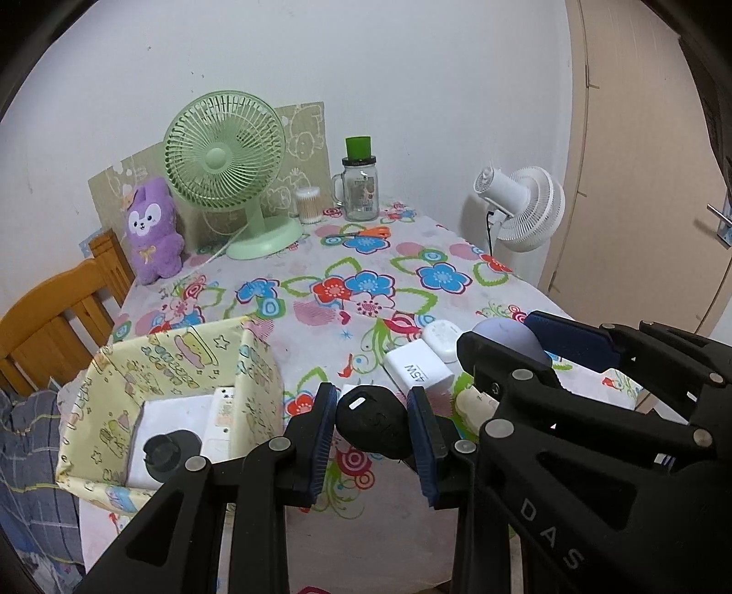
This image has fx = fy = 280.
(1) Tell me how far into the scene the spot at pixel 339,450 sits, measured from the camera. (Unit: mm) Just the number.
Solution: 228
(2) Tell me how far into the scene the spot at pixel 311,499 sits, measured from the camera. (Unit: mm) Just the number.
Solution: 63
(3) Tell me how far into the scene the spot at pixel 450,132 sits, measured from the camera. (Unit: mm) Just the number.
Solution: 664
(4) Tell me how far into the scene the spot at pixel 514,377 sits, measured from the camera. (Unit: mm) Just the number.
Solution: 77
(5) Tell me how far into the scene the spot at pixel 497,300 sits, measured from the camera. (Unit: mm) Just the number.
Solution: 366
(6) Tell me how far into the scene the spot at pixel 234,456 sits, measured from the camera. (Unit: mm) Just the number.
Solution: 129
